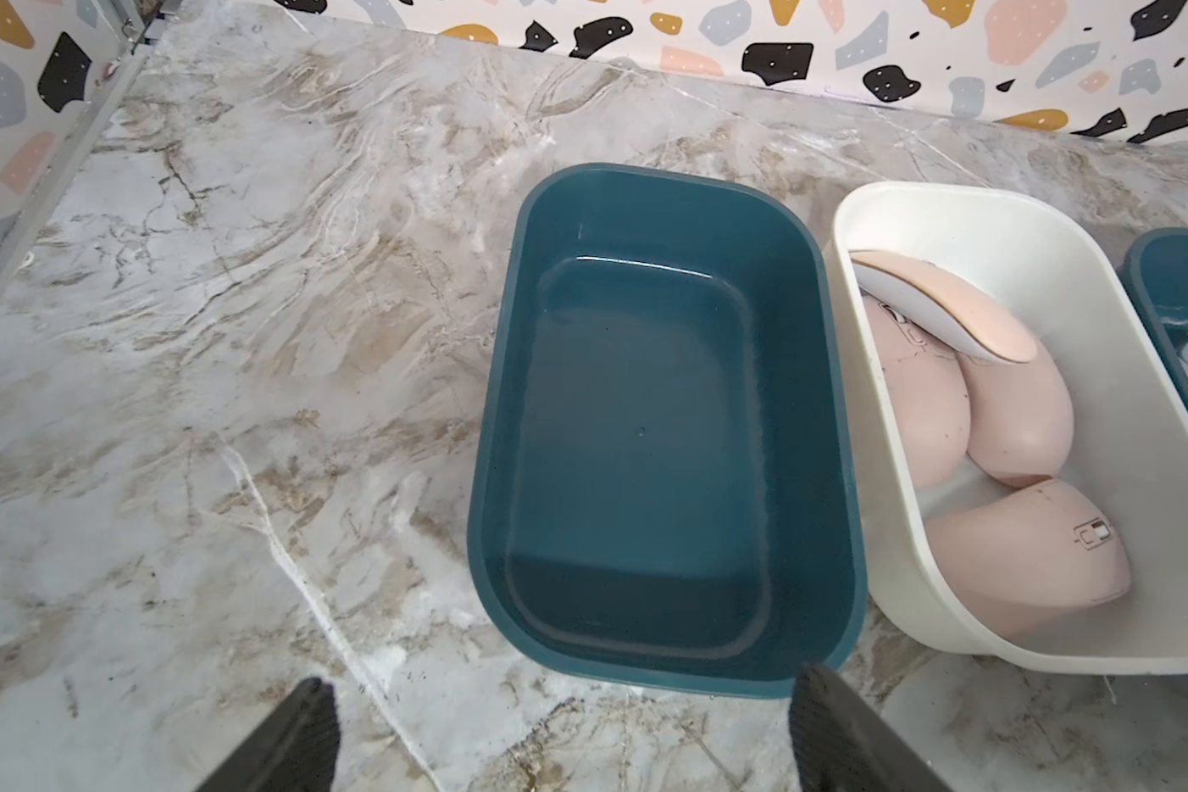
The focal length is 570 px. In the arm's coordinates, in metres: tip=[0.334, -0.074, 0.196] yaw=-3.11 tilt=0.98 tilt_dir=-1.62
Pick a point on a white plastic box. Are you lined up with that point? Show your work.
White plastic box: pixel (1187, 621)
Going straight down, the gripper lands at: (510, 711)
Offset right in the image ≈ 0.303 m
Offset up in the image ≈ 0.031 m
Image right, in the arm's axes = (cos(yaw), sin(yaw)) = (cos(-3.11), sin(-3.11)) = (-1.000, -0.032)
Image up, in the arm's axes = (-sin(yaw), cos(yaw)) = (0.032, -1.000)
Move = offset right × image right + offset up × image up = 0.303 × (-1.000, -0.032) + 0.031 × (0.032, -1.000) = (-0.302, -0.041) m
Target = tip + move = (0.334, -0.074) + (-0.302, -0.041) = (0.032, -0.115) m
Distance to move = √((-0.302)² + (-0.041)²) = 0.305 m
Lined up (within 0.02 m)? 0.305 ≥ 0.02, so no
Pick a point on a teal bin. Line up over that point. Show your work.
Teal bin: pixel (668, 539)
Going straight down, the gripper lands at: (510, 711)
Offset right in the image ≈ 0.078 m
Offset up in the image ≈ 0.072 m
Image right, in the arm's axes = (cos(yaw), sin(yaw)) = (cos(-3.11), sin(-3.11)) = (-1.000, -0.032)
Image up, in the arm's axes = (-sin(yaw), cos(yaw)) = (0.032, -1.000)
Move = offset right × image right + offset up × image up = 0.078 × (-1.000, -0.032) + 0.072 × (0.032, -1.000) = (-0.076, -0.074) m
Target = tip + move = (0.334, -0.074) + (-0.076, -0.074) = (0.258, -0.148) m
Distance to move = √((-0.076)² + (-0.074)²) = 0.106 m
Lined up to begin with (within 0.02 m)? 0.106 ≥ 0.02, so no
